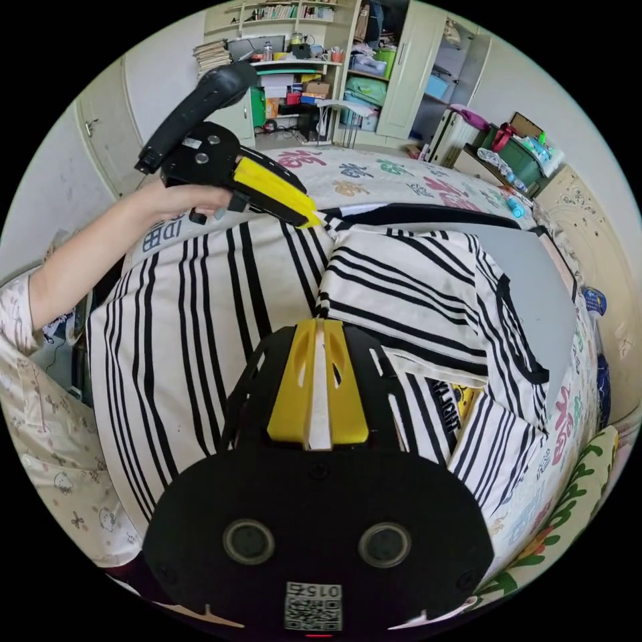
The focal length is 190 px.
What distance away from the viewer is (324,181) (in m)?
0.407

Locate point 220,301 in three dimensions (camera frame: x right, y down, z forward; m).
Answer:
(-0.147, -0.038, 0.261)

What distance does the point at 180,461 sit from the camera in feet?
0.580

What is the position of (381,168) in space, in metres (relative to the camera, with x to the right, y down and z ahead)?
(0.215, -0.537, 0.490)

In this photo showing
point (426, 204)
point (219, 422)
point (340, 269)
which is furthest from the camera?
point (426, 204)

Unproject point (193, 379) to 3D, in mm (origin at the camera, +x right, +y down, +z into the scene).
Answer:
(-170, 72, 219)

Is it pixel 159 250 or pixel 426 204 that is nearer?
pixel 159 250

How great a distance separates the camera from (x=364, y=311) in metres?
0.266

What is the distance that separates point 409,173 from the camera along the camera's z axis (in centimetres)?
50.9

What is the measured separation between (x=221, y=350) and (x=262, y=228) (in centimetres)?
22.8

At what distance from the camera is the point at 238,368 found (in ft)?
0.755

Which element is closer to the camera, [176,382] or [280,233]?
[176,382]

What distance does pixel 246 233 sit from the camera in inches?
12.13

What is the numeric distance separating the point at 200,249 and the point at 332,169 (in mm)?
436

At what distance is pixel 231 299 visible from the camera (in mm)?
263

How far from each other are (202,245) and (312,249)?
210 millimetres

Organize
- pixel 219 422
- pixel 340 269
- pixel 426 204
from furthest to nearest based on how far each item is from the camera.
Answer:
pixel 426 204 → pixel 340 269 → pixel 219 422

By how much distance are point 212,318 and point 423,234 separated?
0.408 metres

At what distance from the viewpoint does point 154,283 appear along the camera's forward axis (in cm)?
26.2

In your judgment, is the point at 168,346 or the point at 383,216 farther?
the point at 383,216

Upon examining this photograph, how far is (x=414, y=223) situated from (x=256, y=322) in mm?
401

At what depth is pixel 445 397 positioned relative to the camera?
0.232 metres

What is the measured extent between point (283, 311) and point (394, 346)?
0.538 feet
